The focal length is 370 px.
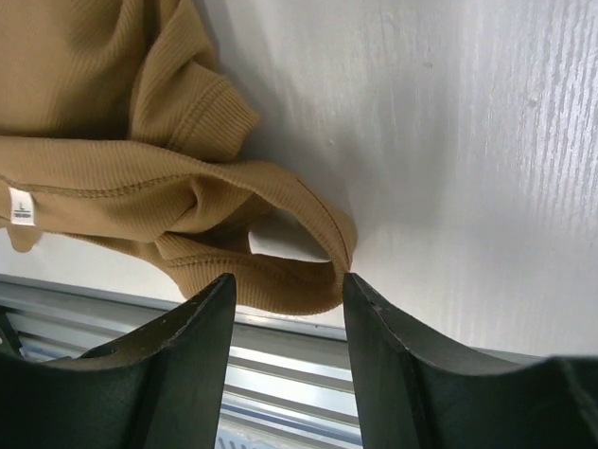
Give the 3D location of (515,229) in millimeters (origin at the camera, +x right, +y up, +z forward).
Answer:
(87, -2, 148)

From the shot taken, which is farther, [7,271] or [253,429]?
[7,271]

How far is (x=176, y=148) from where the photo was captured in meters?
0.144

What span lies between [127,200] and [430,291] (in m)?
0.138

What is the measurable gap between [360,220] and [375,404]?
95mm

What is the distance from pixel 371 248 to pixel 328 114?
0.065 m

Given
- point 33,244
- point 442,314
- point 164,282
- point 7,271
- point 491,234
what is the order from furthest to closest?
1. point 7,271
2. point 33,244
3. point 164,282
4. point 442,314
5. point 491,234

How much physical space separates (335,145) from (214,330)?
0.094 metres

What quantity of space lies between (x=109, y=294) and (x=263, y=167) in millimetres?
207

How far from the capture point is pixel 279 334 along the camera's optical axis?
229 mm

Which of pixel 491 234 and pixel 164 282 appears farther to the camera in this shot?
pixel 164 282

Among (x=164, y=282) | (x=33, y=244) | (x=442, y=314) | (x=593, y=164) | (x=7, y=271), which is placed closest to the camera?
(x=593, y=164)

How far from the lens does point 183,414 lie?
0.253 ft

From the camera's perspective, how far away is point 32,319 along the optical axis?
351mm

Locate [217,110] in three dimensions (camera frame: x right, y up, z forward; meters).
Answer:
(-0.032, 0.044, 0.143)

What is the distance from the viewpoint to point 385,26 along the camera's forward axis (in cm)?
13.4

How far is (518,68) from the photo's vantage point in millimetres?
125

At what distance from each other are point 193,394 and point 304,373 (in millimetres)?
163

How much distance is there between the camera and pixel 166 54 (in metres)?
0.136

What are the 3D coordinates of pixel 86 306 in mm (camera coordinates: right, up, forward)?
(-178, -69, 308)

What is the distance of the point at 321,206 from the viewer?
5.85 inches

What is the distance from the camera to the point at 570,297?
5.94 inches

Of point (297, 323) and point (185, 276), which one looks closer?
point (185, 276)
